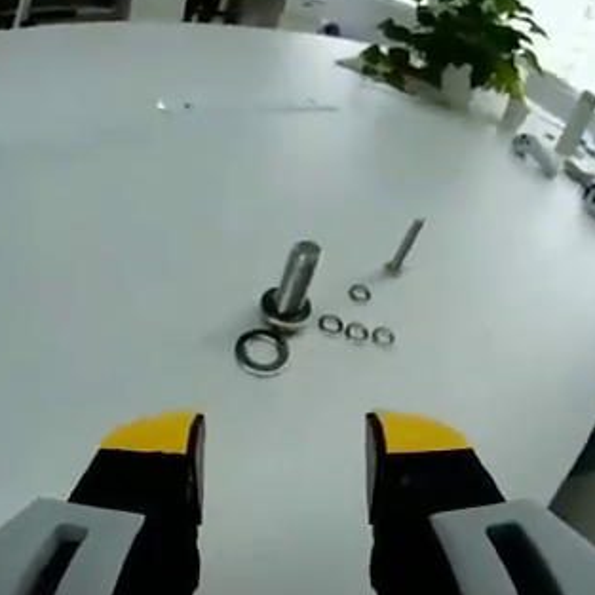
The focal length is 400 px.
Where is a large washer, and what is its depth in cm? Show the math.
Pixel: (259, 350)
Opposite edges: (234, 351), (287, 351)
Apparent span = 287 - 234 = 53 px
True span: about 3.5 cm
Depth = focal length * true span / apparent span = 400 * 3.5 / 53 = 26.4 cm
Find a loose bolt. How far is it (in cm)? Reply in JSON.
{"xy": [403, 248], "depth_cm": 32.5}
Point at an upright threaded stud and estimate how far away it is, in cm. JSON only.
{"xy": [295, 280], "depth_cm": 24.4}
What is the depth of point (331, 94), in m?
0.702
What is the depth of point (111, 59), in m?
0.619
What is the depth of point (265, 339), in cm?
26.1
